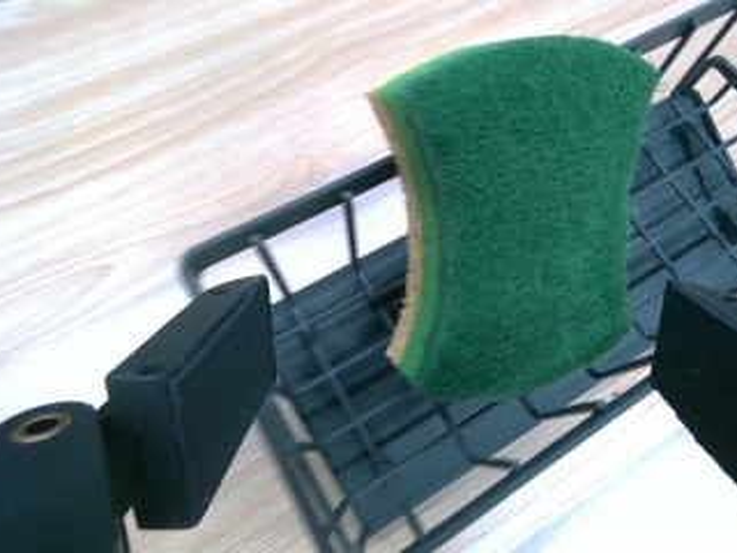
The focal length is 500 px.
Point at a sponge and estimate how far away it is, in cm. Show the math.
Location: (519, 213)
Edges: (510, 40), (535, 387)
Apparent size = sqrt((535 - 510)**2 + (387 - 40)**2) = 348 px
Physical size ~ 9.7 cm
Depth = focal length * physical size / apparent size = 500 * 9.7 / 348 = 13.9 cm
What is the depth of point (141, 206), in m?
0.24
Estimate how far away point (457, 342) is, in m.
0.14
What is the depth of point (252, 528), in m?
0.20
